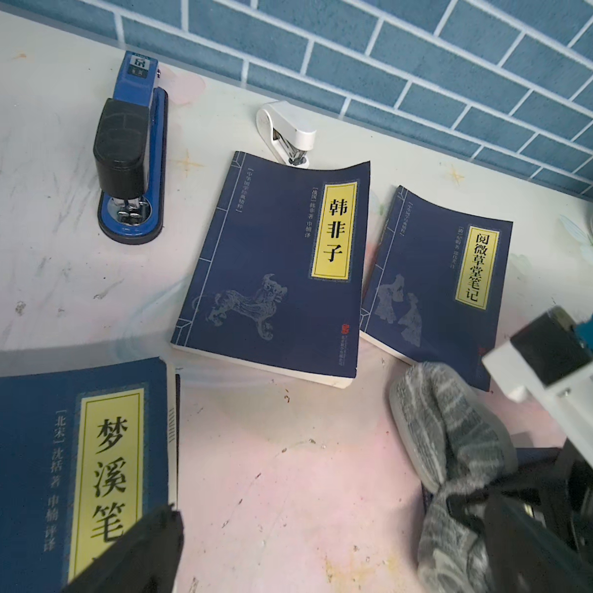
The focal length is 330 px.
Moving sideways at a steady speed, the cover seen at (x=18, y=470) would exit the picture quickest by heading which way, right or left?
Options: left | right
left

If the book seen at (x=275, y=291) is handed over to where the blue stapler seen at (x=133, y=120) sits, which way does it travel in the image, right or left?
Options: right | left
left

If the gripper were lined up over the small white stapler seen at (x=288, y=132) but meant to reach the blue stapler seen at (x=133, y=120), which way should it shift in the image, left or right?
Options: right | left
left

